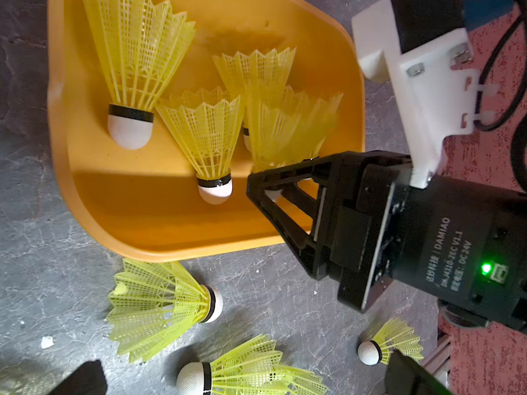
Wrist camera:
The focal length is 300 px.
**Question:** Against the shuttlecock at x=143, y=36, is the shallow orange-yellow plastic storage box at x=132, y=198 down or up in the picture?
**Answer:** down

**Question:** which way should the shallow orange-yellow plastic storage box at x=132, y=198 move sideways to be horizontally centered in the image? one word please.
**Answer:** right

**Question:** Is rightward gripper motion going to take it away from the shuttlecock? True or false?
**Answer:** true

